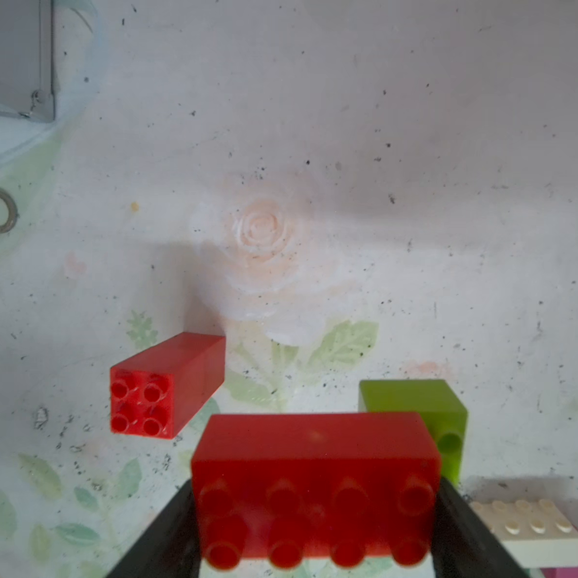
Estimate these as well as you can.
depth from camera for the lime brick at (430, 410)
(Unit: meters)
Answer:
Around 0.105 meters
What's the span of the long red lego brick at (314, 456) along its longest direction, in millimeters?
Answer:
Around 62 millimeters
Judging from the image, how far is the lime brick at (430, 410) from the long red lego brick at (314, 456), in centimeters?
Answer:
Around 4.3 centimeters
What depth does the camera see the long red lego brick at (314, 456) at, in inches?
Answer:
Around 3.3 inches
